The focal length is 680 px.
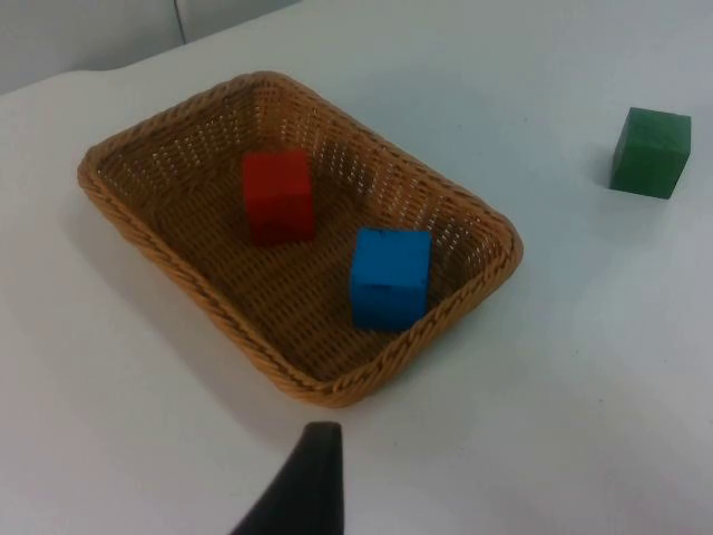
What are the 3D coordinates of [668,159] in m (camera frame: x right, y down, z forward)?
(0.240, -0.093, 0.537)

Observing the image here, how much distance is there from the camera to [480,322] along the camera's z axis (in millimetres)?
487

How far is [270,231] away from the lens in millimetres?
510

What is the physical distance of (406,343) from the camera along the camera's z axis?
1.312 ft

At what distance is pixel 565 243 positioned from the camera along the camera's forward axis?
53.6cm

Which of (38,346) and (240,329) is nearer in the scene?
(240,329)

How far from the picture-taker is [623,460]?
41.9 centimetres

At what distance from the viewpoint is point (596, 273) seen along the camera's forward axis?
0.516 meters

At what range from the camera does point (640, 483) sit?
0.410 metres

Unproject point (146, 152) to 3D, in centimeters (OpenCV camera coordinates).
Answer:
(-16.6, -9.8, 53.1)

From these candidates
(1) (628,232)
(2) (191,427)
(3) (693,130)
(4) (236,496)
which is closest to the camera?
(4) (236,496)

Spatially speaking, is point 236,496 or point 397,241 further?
point 397,241

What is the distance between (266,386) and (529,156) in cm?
31.5

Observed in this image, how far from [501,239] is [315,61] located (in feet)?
1.139

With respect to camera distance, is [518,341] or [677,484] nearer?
[677,484]

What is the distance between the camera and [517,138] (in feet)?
2.035

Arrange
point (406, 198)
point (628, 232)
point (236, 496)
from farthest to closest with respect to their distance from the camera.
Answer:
point (628, 232) → point (406, 198) → point (236, 496)

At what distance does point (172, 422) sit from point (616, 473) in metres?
0.276

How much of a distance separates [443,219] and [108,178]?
0.249 metres

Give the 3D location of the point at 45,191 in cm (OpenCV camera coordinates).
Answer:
(-26.6, -7.4, 58.0)

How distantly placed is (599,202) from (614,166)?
0.112ft

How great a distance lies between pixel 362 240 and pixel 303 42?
35.7cm

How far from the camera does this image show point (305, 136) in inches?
22.31
